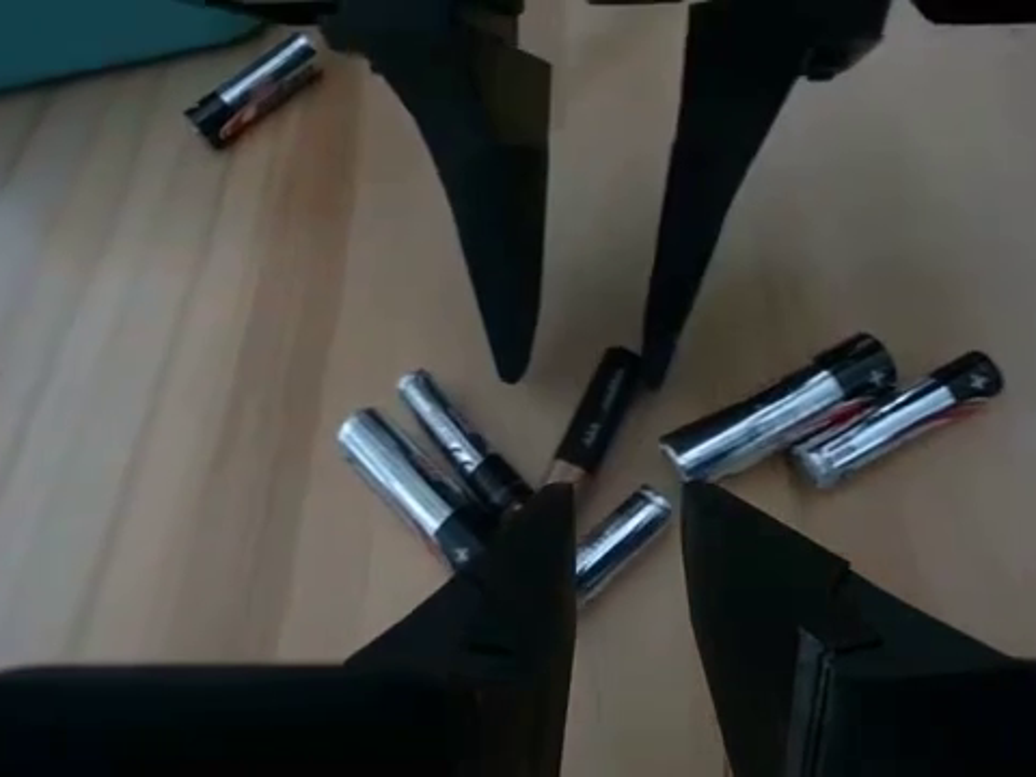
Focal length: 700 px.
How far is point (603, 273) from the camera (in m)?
0.179
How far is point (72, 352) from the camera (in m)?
0.203
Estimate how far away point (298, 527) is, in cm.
16.0
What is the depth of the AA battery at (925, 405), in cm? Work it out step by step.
Physical size ~ 4.4 cm
Edges: (805, 472), (996, 367)
Size in the image = sqrt((996 - 805)**2 + (472 - 367)**2) = 218 px
Depth = focal length * physical size / size in the image = 700 * 4.4 / 218 = 14.1 cm
